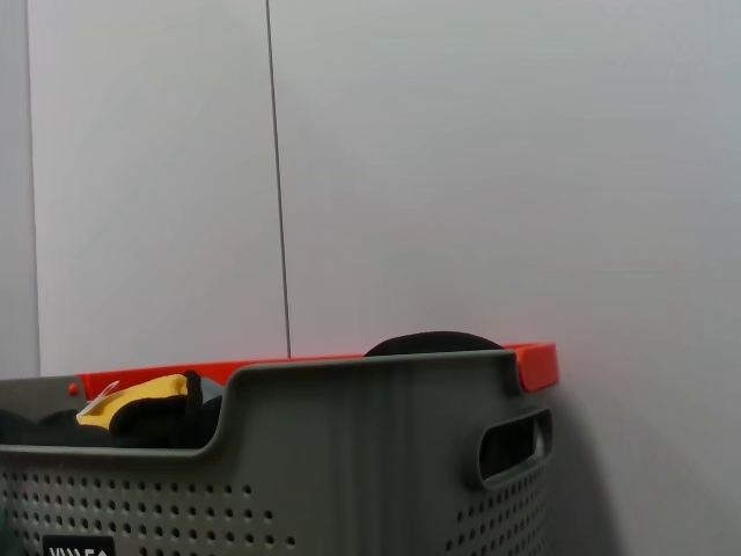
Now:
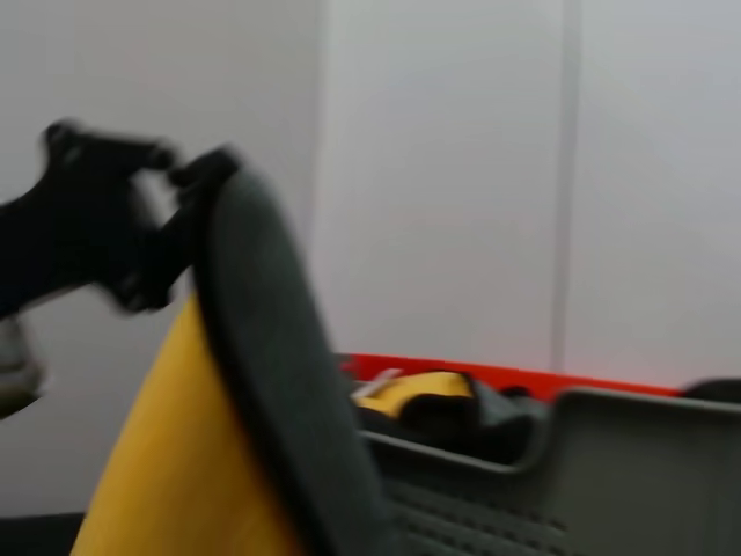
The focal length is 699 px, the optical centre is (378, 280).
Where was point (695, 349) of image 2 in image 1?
[394, 317]
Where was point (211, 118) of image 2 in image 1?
out of view
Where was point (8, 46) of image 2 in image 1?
out of view
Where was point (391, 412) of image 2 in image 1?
[107, 424]
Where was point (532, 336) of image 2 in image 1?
[263, 328]
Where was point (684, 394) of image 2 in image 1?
[368, 357]
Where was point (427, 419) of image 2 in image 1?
[143, 423]
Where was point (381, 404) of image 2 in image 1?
[100, 419]
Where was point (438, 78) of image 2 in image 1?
[144, 86]
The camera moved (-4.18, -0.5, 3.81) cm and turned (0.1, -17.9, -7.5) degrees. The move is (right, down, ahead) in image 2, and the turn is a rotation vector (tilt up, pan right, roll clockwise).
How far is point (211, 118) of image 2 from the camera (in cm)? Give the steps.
Match in image 1: out of view, so can't triangulate
Depth by eye ≈ 83.5 cm
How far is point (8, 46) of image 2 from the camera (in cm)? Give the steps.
Match in image 1: out of view, so can't triangulate
Depth by eye ≈ 68.5 cm
